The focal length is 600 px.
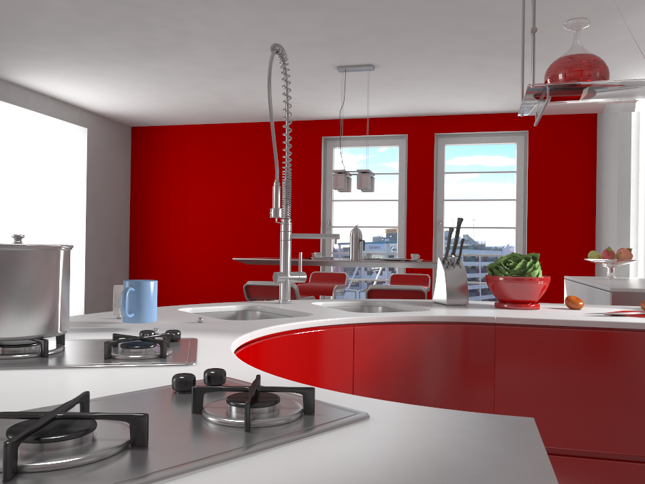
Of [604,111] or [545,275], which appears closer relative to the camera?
[604,111]

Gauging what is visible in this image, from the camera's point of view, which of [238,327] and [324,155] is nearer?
[238,327]

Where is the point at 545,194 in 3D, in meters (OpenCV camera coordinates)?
(2.39, -0.51, 6.49)

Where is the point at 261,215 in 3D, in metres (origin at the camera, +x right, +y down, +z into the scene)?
(-0.74, -0.32, 7.26)

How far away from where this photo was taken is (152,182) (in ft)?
25.0

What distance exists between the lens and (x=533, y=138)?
653cm

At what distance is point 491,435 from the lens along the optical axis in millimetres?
665

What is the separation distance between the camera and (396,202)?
275 inches

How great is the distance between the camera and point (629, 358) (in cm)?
180

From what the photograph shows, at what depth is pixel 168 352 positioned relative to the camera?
3.59ft

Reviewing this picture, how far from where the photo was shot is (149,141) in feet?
25.0

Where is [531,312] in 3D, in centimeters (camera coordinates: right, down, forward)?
(71, 24, 204)

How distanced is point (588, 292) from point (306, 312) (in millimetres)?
2985

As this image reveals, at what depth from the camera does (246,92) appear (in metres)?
5.91

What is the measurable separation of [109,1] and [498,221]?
4593mm

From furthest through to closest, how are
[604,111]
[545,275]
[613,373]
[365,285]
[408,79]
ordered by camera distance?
[365,285] → [545,275] → [408,79] → [604,111] → [613,373]

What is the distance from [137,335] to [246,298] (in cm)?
287

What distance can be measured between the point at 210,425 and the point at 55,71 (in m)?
5.40

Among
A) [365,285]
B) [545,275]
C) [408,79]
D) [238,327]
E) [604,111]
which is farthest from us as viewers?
[365,285]

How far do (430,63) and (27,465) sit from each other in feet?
15.8

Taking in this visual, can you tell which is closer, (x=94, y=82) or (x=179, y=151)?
(x=94, y=82)

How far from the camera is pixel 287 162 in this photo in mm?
2239

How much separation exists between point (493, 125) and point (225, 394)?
633cm
